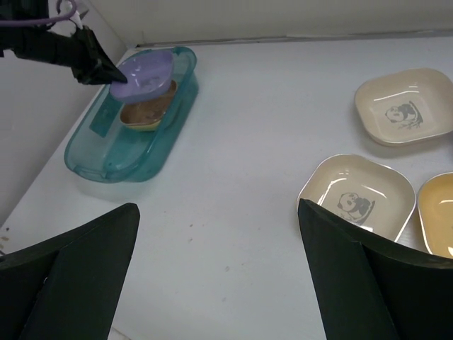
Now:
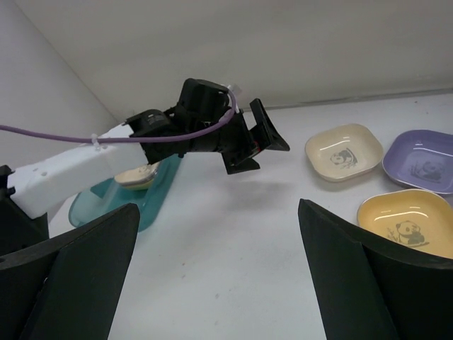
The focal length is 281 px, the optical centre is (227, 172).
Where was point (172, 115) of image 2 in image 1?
moved
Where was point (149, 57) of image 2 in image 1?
out of view
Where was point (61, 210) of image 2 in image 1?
[62, 146]
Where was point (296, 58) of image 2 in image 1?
out of view
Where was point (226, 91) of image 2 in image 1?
moved
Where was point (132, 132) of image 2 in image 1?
moved
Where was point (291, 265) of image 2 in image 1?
hidden
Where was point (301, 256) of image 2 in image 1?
hidden
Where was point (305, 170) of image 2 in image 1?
[350, 126]
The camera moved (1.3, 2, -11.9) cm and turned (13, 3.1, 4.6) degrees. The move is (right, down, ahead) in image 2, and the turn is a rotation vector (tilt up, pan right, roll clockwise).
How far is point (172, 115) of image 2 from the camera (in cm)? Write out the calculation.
In image 1: it moved, so can't triangulate
Depth ≈ 45.9 cm
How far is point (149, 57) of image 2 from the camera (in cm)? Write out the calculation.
In image 1: out of view, so can't triangulate
Depth ≈ 84.5 cm
